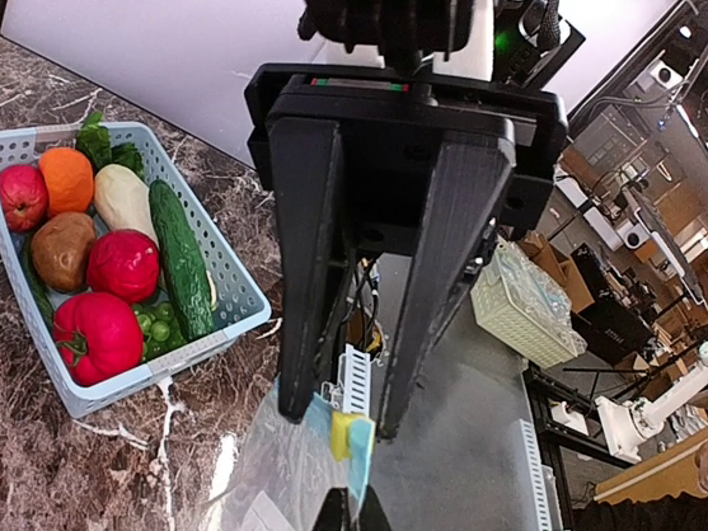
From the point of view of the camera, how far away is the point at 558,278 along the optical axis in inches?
127.94

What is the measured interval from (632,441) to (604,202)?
540mm

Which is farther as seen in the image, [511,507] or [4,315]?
[511,507]

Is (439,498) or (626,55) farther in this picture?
(626,55)

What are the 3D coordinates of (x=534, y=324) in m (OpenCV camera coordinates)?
(0.334, 0.108, 0.756)

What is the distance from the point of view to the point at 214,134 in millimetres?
727

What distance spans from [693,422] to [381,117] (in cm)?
522.5

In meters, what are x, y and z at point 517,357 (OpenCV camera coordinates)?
(0.331, 0.184, 0.825)

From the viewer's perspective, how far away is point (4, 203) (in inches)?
12.68

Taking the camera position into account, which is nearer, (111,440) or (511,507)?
(111,440)

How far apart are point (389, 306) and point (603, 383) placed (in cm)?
331.4

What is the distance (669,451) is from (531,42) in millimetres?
2524

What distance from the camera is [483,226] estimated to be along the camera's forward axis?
0.105 meters

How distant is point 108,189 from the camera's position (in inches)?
15.86

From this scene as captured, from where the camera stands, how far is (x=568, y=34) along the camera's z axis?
369 mm

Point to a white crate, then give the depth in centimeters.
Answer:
(519,313), 73.5 centimeters

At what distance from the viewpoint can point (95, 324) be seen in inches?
10.94

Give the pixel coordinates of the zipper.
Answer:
[362, 455]

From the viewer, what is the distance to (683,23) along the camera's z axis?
1.672ft

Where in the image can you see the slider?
[341,435]
